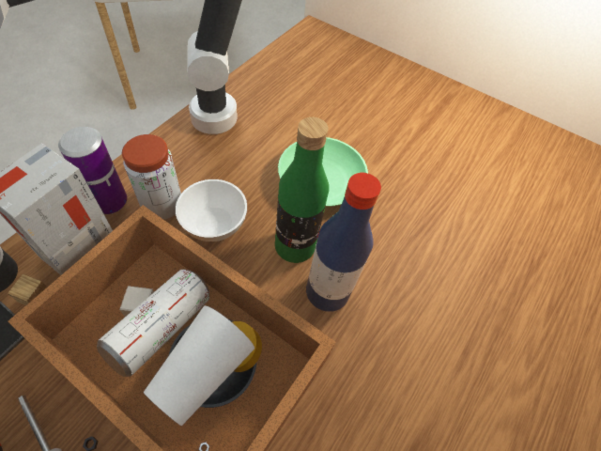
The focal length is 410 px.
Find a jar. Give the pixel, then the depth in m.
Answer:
[152, 174], 0.521 m

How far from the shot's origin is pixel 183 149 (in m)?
0.688

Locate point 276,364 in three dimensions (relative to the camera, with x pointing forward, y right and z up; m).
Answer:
(0.506, -0.030, -0.171)

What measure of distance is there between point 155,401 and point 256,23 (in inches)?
78.79

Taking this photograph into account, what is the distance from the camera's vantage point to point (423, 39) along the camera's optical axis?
2.725 feet

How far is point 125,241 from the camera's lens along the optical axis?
0.519m

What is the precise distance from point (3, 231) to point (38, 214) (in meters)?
1.076

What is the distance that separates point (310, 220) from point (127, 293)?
24.6cm

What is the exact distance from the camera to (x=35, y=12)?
1928 millimetres

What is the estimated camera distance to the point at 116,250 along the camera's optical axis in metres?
0.513

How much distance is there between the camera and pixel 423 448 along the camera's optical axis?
1.559ft

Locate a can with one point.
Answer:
(153, 322)

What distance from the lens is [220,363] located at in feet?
1.313

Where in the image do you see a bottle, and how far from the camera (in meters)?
[302,194], 0.465 meters

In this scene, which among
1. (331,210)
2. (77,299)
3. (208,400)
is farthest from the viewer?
(331,210)

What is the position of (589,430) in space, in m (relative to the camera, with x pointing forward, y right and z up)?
(0.504, 0.335, -0.239)

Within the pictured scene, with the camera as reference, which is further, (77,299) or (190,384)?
(77,299)

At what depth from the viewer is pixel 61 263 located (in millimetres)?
502

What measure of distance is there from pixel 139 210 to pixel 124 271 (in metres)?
0.092

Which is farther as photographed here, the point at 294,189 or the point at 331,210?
the point at 331,210
